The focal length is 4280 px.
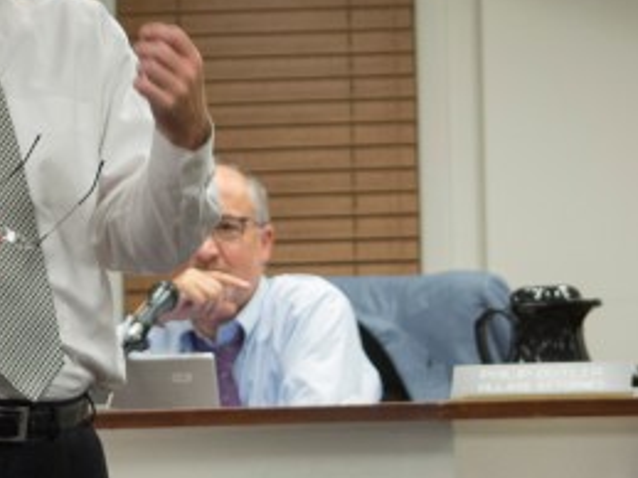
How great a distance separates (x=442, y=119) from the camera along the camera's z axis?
1170 centimetres

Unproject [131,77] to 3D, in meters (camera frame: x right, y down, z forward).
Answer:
(-0.19, -0.17, 4.44)

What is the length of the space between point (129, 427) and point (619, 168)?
5125mm

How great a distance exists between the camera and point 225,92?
38.1 feet

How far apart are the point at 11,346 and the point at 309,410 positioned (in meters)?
2.73

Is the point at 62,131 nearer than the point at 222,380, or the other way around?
the point at 62,131

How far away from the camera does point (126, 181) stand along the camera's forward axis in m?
4.25

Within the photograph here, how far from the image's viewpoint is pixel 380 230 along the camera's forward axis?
38.0 feet

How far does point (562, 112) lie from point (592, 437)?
4.89 metres

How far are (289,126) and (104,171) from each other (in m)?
7.33

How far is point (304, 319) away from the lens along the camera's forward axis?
8.56 metres

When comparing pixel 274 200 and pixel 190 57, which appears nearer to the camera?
pixel 190 57

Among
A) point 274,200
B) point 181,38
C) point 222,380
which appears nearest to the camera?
point 181,38

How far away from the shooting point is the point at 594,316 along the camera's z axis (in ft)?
38.2

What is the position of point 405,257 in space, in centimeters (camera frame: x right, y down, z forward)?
(23, 5, 1159)

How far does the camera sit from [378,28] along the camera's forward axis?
11.7 m

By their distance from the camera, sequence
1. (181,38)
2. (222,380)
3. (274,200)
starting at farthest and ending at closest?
(274,200) → (222,380) → (181,38)

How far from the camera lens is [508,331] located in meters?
9.04

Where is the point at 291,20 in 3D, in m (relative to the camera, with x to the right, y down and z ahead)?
(-0.07, -0.59, 11.67)

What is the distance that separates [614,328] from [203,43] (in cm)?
136

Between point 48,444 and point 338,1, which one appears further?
point 338,1

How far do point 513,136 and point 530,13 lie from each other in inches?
13.3

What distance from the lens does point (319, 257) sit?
11.6 meters
